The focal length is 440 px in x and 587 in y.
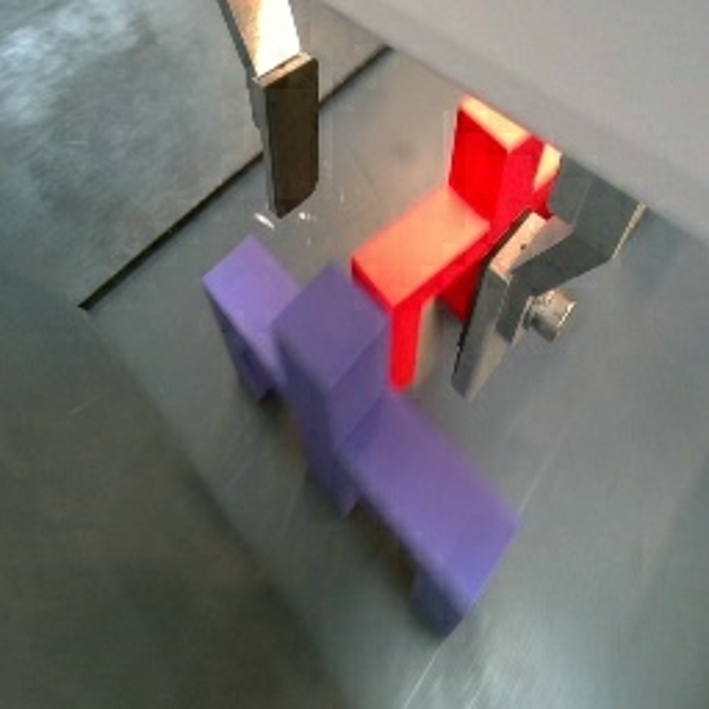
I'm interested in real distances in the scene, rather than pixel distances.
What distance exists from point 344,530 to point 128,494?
0.339 feet

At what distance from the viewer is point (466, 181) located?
0.21 m

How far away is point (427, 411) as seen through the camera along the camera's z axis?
247 millimetres

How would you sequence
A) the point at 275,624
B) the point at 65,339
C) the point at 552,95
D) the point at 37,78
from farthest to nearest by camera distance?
1. the point at 37,78
2. the point at 65,339
3. the point at 275,624
4. the point at 552,95

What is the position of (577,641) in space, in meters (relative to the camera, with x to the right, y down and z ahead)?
(0.105, 0.097, 0.196)

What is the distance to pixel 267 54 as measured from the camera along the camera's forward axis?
5.42 inches

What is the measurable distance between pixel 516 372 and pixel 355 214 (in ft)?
0.45

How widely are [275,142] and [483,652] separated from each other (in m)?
0.18

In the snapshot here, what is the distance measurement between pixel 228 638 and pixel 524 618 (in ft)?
0.44

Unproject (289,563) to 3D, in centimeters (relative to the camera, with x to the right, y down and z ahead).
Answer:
(-2.8, 7.7, 21.7)

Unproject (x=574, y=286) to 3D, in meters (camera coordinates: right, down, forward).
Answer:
(0.146, -0.034, 0.276)

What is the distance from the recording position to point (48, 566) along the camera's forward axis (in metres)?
0.15

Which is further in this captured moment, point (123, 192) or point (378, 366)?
point (123, 192)

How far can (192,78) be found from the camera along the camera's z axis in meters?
0.31

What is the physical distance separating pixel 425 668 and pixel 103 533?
0.477 feet

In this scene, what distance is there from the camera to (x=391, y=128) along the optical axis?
0.35 meters

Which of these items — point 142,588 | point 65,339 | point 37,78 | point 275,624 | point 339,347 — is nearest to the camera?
point 339,347

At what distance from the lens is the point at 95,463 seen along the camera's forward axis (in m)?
0.20

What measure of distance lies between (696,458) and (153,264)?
13.38 inches

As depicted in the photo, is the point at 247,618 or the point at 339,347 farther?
the point at 247,618

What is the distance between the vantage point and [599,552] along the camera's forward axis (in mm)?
210

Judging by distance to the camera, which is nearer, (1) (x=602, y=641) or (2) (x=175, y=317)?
(1) (x=602, y=641)

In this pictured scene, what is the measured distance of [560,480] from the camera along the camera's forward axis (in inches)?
8.88
